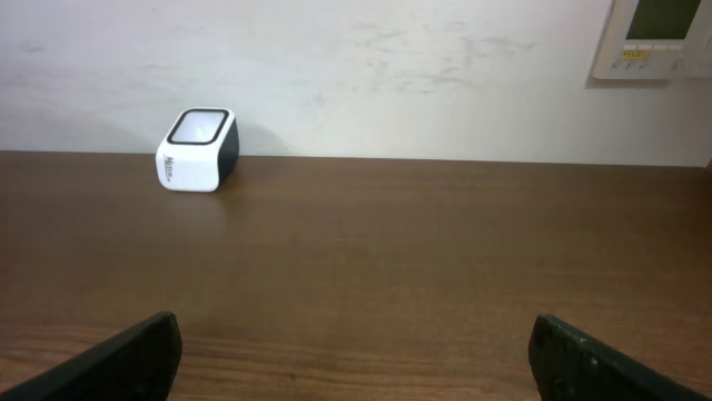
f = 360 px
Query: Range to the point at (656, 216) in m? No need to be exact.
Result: approximately 0.47 metres
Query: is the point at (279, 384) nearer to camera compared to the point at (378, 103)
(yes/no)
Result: yes
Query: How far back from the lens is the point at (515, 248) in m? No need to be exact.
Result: approximately 0.41 metres
